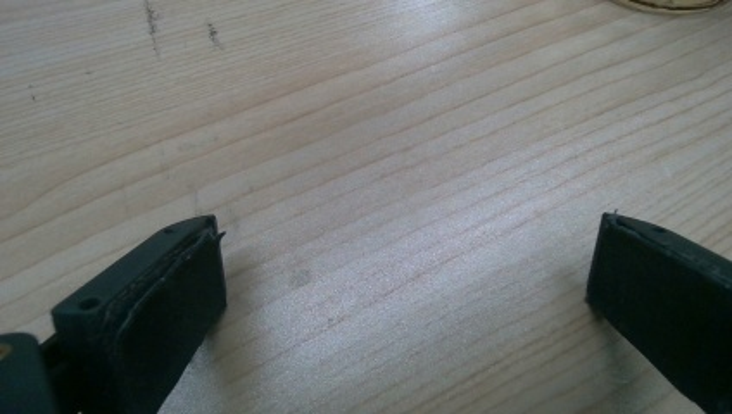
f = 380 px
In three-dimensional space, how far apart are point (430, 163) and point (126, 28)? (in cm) roughly 13.2 centimeters
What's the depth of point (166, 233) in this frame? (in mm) roughly 78 millimeters
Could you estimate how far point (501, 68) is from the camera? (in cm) roughly 14.5 centimeters
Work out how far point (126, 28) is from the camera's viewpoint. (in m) roughly 0.148 meters
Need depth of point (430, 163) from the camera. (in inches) roughly 5.0 inches
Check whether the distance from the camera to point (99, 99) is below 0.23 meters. yes
